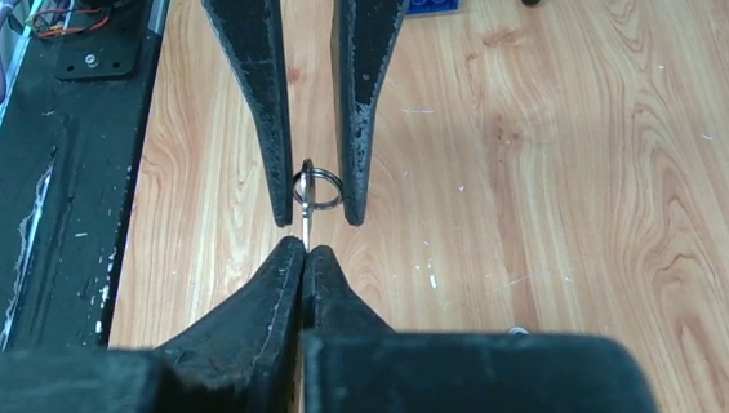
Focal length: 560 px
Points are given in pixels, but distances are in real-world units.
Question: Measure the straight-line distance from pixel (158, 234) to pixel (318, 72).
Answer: about 17.6 centimetres

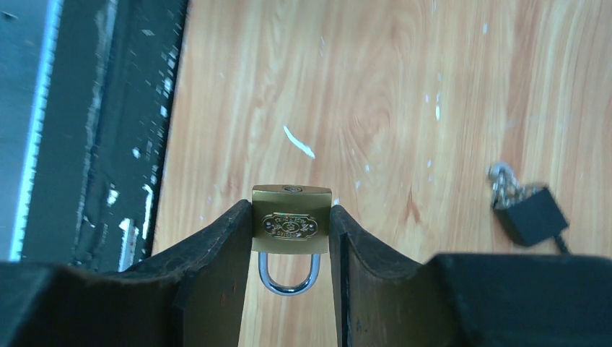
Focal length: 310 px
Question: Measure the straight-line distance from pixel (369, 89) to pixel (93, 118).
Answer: about 23.8 centimetres

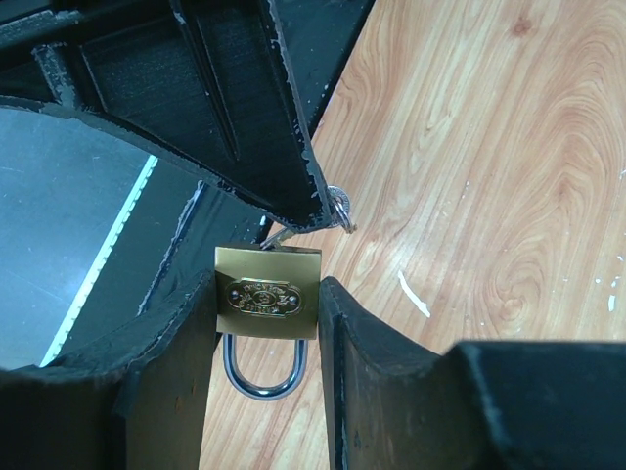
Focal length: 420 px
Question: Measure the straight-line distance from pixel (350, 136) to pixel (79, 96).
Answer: about 23.0 centimetres

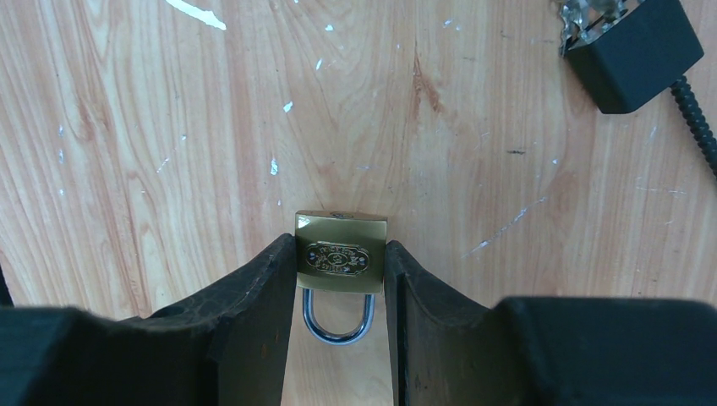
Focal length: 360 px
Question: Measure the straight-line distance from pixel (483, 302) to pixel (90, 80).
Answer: about 19.8 centimetres

